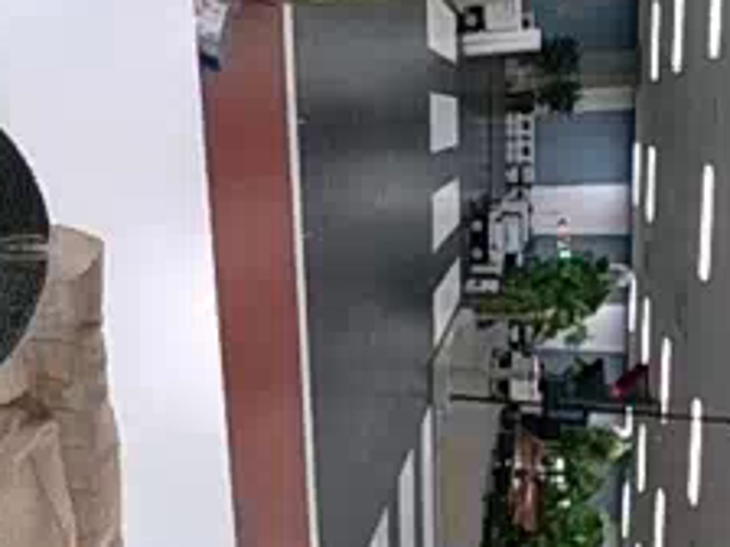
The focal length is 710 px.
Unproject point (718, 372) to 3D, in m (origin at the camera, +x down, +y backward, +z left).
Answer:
(0.980, -7.464, -3.476)

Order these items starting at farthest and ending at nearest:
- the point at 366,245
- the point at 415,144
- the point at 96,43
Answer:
the point at 415,144
the point at 366,245
the point at 96,43

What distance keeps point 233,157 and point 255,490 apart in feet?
4.291

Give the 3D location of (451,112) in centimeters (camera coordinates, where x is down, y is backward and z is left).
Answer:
(-175.7, -776.2, -91.2)

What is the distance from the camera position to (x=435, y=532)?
686.0 centimetres

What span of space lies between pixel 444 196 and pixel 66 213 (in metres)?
7.016

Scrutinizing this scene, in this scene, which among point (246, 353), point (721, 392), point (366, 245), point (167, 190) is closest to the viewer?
point (167, 190)

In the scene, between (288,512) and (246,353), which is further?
(288,512)

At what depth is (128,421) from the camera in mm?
445

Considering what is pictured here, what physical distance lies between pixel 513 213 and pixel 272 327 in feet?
23.010

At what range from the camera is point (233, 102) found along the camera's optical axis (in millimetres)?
2486

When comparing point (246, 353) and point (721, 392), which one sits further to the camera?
point (721, 392)

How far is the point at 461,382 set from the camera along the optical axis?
24.208ft

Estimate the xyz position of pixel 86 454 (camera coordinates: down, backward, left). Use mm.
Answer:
(97, -366, 149)

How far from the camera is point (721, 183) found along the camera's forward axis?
746.2cm

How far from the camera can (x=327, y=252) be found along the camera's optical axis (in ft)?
11.882

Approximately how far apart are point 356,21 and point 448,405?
4.058 metres

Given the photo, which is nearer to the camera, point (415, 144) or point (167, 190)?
point (167, 190)

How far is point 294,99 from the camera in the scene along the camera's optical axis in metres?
3.112

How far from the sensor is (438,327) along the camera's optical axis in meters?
7.086

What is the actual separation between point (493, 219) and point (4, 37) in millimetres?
9239

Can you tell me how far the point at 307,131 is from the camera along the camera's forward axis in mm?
3286

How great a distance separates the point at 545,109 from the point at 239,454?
1251.6cm
